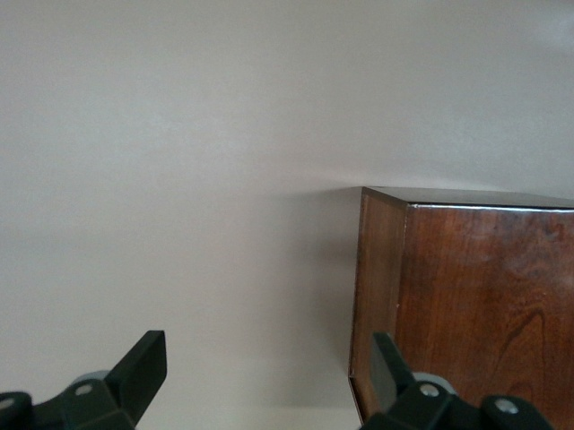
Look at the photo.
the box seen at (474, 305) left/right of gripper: Right
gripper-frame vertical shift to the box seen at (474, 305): Down 52 mm
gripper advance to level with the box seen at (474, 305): 214 mm
